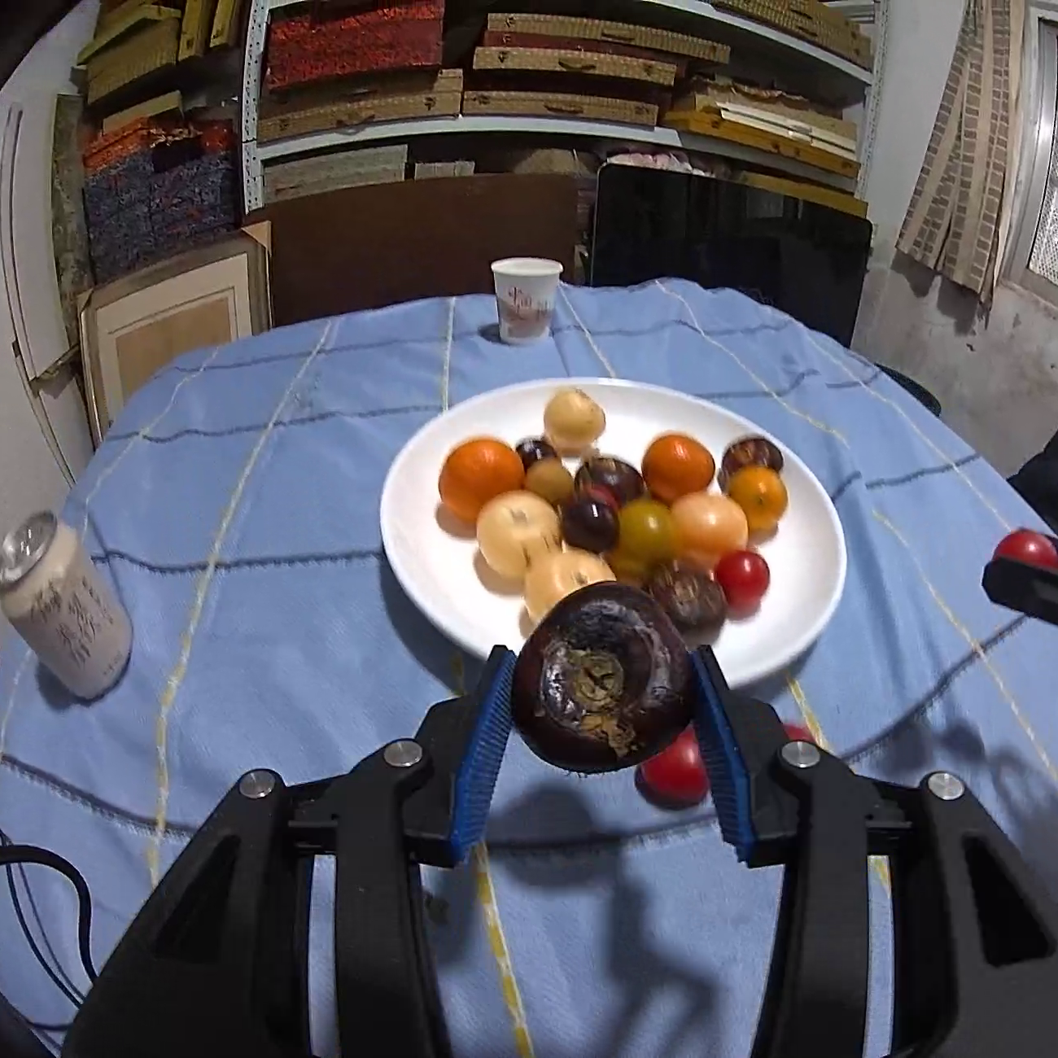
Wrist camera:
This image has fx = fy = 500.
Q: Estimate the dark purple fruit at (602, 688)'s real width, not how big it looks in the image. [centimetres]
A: I'd estimate 4.3 cm.
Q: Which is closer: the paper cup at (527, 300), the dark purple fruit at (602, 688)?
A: The dark purple fruit.
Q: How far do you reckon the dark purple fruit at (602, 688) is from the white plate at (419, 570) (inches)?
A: 5.7 in or so.
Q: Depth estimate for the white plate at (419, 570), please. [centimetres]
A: 22.2 cm or so.
